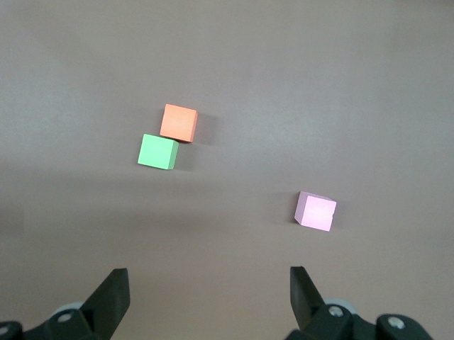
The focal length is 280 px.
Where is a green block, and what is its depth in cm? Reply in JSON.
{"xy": [158, 150], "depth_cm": 54.2}
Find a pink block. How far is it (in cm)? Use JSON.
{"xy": [314, 212], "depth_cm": 54.7}
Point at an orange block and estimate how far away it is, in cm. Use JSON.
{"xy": [180, 120], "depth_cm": 53.6}
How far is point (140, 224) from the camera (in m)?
0.61
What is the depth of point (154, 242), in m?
0.62
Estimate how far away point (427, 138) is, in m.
0.59
